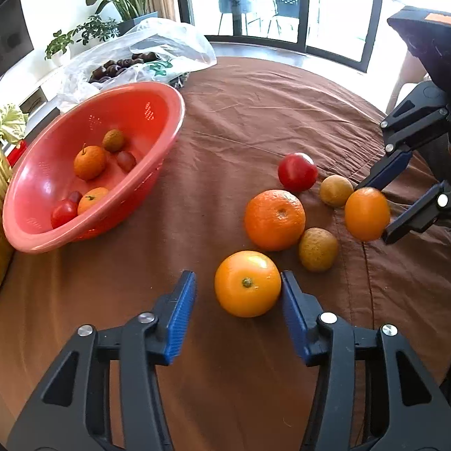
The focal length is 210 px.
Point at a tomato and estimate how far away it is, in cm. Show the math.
Pixel: (297, 171)
Endpoints: (286, 155), (307, 190)
Apparent size = sqrt((307 - 286)^2 + (190 - 155)^2) = 41 px
Physical size ≈ 3.1 cm
Distance = focal length * physical size / apparent size = 210 * 3.1 / 41 = 15.9 cm
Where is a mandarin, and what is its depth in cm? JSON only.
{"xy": [275, 219], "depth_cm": 12.2}
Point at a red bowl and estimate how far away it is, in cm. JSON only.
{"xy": [160, 115], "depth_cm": 17.2}
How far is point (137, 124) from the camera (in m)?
0.20
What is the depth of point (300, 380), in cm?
10.0
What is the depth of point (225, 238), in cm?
14.9
